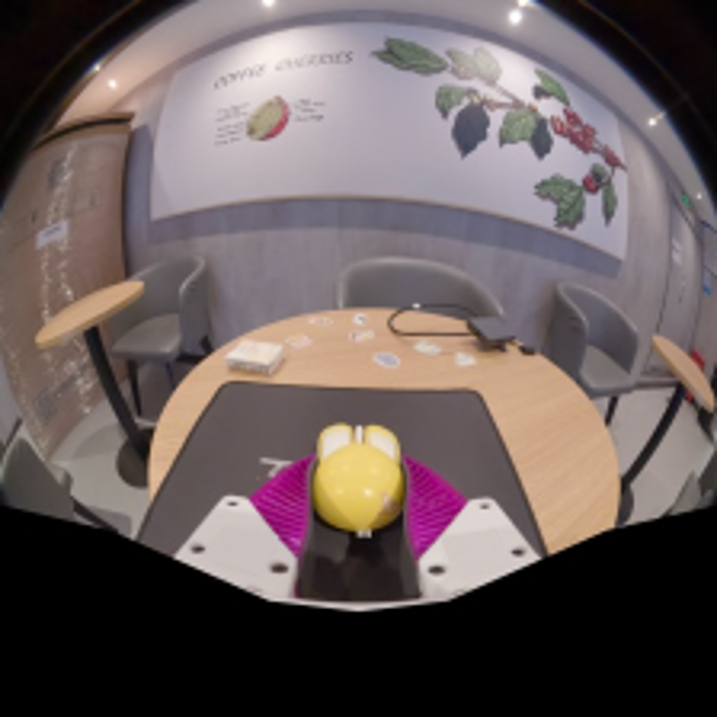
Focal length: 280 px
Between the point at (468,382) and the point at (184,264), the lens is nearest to the point at (468,382).
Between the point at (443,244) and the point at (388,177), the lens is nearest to the point at (388,177).
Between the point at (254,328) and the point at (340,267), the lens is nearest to the point at (340,267).
